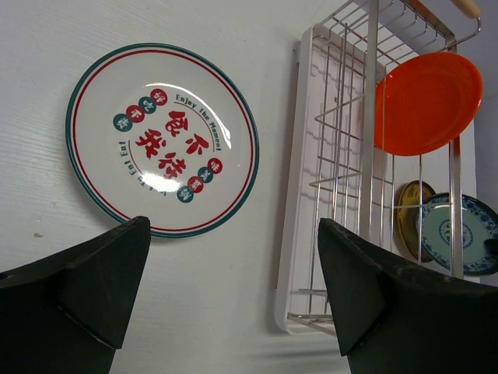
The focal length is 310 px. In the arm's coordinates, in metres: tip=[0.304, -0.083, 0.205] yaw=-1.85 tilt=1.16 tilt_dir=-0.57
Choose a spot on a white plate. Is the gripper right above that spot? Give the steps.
White plate: pixel (161, 135)
Spot straight below the gripper: (134, 235)
Gap right in the picture ~ 0.015 m
Gap up in the picture ~ 0.102 m
Picture right, in the arm's axes = (cos(yaw), sin(yaw)) = (cos(-1.85), sin(-1.85)) = (-0.276, -0.961)
Picture up, in the arm's axes = (-sin(yaw), cos(yaw)) = (0.961, -0.276)
Move = gap right * picture right + gap up * picture up = 0.015 * (-0.276, -0.961) + 0.102 * (0.961, -0.276) = (0.094, -0.043) m
Goal = tip + move = (0.304, -0.083) + (0.094, -0.043) = (0.398, -0.126) m
Distance to move = sqrt(0.094**2 + (-0.043)**2) = 0.103 m
Lined up (within 0.02 m)? 0.103 >= 0.02, so no
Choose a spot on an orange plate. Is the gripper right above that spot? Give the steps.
Orange plate: pixel (434, 89)
Spot straight below the gripper: (134, 235)
Gap right in the picture ~ 0.347 m
Gap up in the picture ~ 0.199 m
Picture right, in the arm's axes = (cos(yaw), sin(yaw)) = (cos(-1.85), sin(-1.85)) = (-0.276, -0.961)
Picture up, in the arm's axes = (-sin(yaw), cos(yaw)) = (0.961, -0.276)
Move = gap right * picture right + gap up * picture up = 0.347 * (-0.276, -0.961) + 0.199 * (0.961, -0.276) = (0.095, -0.388) m
Goal = tip + move = (0.304, -0.083) + (0.095, -0.388) = (0.399, -0.471) m
Distance to move = sqrt(0.095**2 + (-0.388)**2) = 0.399 m
Lined up (within 0.02 m)? 0.399 >= 0.02, so no
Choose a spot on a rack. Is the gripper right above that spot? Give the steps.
Rack: pixel (334, 93)
Spot straight below the gripper: (134, 235)
Gap right in the picture ~ 0.283 m
Gap up in the picture ~ 0.227 m
Picture right, in the arm's axes = (cos(yaw), sin(yaw)) = (cos(-1.85), sin(-1.85)) = (-0.276, -0.961)
Picture up, in the arm's axes = (-sin(yaw), cos(yaw)) = (0.961, -0.276)
Move = gap right * picture right + gap up * picture up = 0.283 * (-0.276, -0.961) + 0.227 * (0.961, -0.276) = (0.140, -0.335) m
Goal = tip + move = (0.304, -0.083) + (0.140, -0.335) = (0.444, -0.418) m
Distance to move = sqrt(0.140**2 + (-0.335)**2) = 0.363 m
Lined up (within 0.02 m)? 0.363 >= 0.02, so no
